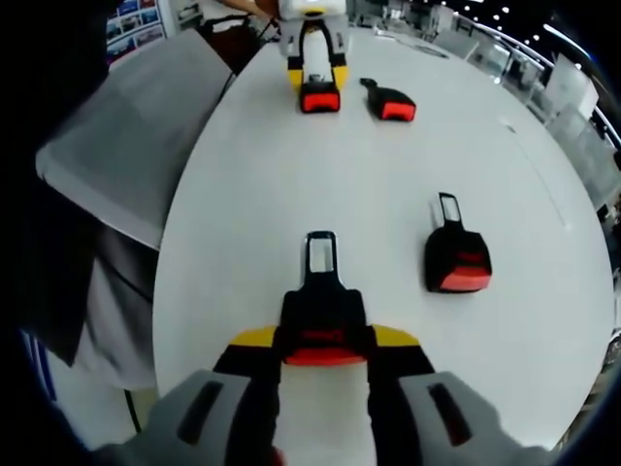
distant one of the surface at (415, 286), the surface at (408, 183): The surface at (408, 183).
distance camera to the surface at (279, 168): 19 centimeters.
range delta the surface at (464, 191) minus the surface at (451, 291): 5 centimeters.
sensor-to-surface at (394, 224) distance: 16 centimeters.
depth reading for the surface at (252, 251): 15 centimeters.
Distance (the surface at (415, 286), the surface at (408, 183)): 10 centimeters.
